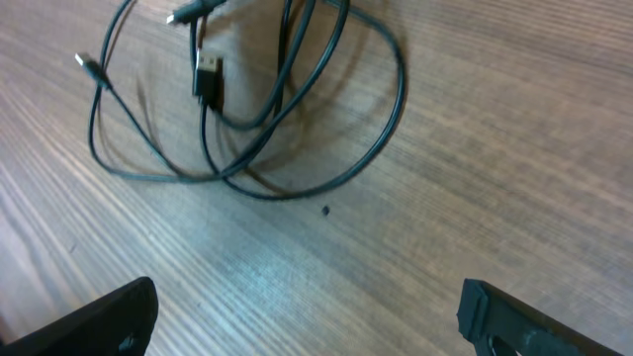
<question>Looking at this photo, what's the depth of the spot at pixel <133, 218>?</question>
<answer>It's 23.8 cm away.</answer>
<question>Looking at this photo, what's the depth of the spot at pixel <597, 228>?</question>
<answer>It's 12.3 cm away.</answer>
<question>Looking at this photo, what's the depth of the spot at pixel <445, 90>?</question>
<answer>It's 14.8 cm away.</answer>
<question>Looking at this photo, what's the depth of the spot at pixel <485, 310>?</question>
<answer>It's 8.5 cm away.</answer>
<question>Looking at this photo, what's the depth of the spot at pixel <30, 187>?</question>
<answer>It's 30.5 cm away.</answer>
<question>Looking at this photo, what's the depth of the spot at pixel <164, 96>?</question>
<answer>It's 22.8 cm away.</answer>
